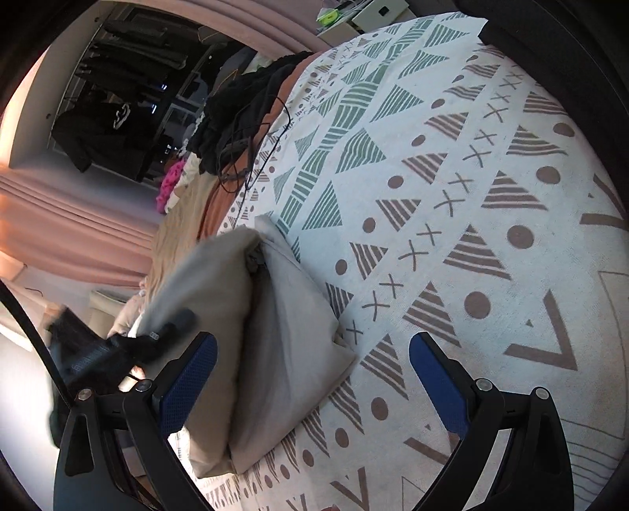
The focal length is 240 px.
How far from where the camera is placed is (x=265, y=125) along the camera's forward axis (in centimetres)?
55.3

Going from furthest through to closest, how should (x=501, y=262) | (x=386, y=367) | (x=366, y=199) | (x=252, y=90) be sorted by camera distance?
(x=252, y=90) > (x=366, y=199) > (x=386, y=367) > (x=501, y=262)

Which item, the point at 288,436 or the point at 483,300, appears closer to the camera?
the point at 483,300

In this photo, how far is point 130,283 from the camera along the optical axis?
140.8cm

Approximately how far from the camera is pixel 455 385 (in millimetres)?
72

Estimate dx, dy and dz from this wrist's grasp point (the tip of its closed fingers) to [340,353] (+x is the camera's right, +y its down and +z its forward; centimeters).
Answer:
(1.9, 2.9, 5.8)

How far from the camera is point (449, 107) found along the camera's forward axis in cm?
17.0

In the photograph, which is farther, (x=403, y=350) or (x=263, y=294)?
(x=263, y=294)

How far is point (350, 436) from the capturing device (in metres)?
0.164

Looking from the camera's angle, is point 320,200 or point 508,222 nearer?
point 508,222

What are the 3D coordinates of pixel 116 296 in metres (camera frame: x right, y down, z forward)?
(-1.474, 0.199, 1.415)

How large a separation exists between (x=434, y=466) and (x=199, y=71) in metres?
2.520

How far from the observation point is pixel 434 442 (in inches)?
4.50

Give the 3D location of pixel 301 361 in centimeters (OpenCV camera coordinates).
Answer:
(-1.2, 8.0, 20.8)

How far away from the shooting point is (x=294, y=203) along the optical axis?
34.4 cm

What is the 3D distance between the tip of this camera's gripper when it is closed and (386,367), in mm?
69

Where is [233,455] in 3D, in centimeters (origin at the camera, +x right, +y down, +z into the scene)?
(-11.0, 25.1, 25.5)

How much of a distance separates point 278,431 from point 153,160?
6.688ft

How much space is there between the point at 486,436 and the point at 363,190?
0.231 m

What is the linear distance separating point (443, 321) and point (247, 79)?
830 millimetres

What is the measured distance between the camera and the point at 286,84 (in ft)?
1.671

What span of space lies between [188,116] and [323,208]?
88.07 inches

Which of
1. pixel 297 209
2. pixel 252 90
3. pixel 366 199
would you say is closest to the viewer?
pixel 366 199

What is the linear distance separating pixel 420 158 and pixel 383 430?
220 millimetres

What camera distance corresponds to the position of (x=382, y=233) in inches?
8.08

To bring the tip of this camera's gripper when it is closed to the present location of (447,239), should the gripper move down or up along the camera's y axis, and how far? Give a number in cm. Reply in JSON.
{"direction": "up", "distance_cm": 5.7}

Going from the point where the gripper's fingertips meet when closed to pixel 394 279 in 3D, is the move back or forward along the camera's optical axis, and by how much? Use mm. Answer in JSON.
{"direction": "forward", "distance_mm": 54}
